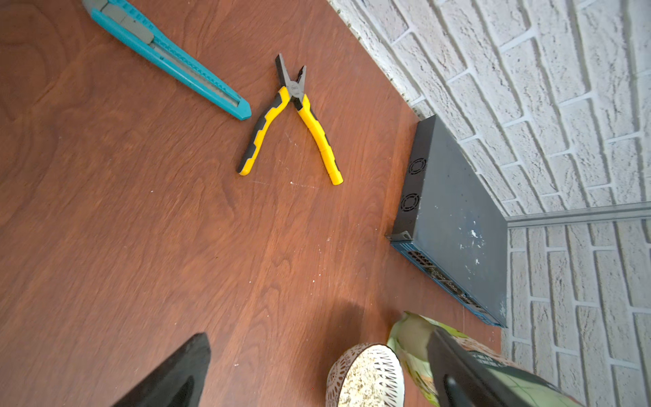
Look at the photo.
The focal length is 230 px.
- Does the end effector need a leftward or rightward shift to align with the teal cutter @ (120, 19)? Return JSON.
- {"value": "left"}
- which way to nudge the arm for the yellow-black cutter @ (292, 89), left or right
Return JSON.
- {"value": "left"}
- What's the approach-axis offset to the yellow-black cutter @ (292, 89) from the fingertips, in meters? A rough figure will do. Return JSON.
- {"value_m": 0.27}
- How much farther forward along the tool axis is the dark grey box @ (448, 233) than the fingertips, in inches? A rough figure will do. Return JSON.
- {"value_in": 12}
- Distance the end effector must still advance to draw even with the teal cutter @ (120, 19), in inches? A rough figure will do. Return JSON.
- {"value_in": 7}
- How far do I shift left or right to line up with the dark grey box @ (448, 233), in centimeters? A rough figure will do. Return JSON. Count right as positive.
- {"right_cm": 25}
